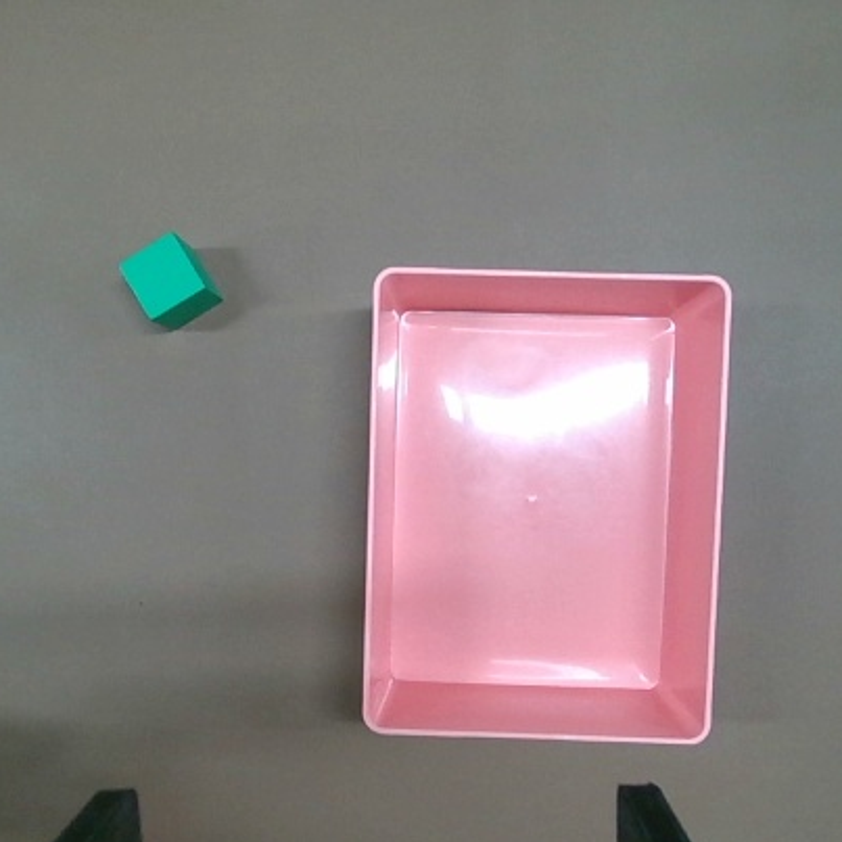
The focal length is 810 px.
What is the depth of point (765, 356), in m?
0.64
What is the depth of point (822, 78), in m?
0.63
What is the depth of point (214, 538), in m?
0.66
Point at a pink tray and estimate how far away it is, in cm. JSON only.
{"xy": [550, 402], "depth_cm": 64.7}
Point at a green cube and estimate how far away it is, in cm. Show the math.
Location: (174, 291)
Edges: (148, 244), (192, 318)
Size in the image = sqrt((192 - 148)^2 + (318 - 244)^2) = 86 px
Actual size: about 6.2 cm
Depth = focal length * actual size / size in the image = 810 * 6.2 / 86 = 58.4 cm
